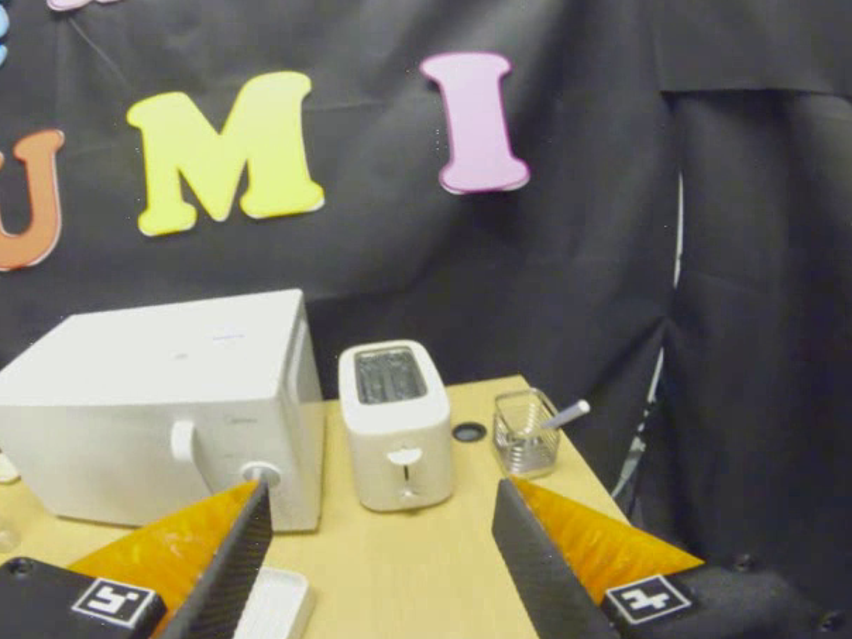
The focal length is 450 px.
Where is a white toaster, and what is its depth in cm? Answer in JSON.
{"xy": [394, 394], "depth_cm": 55.1}
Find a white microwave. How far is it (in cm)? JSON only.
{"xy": [155, 405], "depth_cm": 39.8}
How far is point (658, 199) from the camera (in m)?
0.780
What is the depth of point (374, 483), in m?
0.513
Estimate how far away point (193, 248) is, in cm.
81.5
